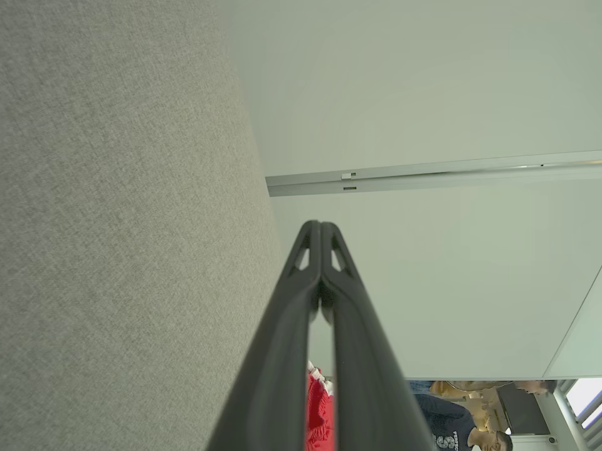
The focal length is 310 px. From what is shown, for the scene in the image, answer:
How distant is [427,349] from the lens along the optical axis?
3.831ft

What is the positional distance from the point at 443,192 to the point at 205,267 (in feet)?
2.266

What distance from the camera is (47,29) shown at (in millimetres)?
128

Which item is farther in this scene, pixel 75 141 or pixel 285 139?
pixel 285 139

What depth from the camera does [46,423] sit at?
5.17 inches

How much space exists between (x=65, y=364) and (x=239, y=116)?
0.914ft

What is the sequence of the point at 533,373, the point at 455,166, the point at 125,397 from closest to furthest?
the point at 125,397 < the point at 455,166 < the point at 533,373

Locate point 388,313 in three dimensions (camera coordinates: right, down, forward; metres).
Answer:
(0.304, 0.307, 1.076)

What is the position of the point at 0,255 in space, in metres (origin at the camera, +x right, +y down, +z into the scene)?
(-0.114, 0.011, 0.114)

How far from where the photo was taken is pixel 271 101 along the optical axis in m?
0.681

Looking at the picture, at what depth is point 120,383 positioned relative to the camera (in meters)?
0.170

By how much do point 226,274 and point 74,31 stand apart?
0.205 metres

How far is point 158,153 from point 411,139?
0.620 metres

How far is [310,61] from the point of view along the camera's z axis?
0.623 metres

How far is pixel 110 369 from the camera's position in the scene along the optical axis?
0.164m

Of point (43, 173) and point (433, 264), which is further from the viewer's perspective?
point (433, 264)

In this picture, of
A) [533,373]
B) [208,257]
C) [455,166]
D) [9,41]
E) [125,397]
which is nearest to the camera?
[9,41]

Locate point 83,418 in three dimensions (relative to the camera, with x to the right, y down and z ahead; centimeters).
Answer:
(-10.6, 9.5, 14.9)

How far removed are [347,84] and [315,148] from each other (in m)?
0.163

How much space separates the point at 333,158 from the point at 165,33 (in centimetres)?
56.4

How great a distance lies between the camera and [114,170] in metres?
0.166

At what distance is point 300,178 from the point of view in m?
0.810

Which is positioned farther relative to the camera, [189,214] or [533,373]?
[533,373]
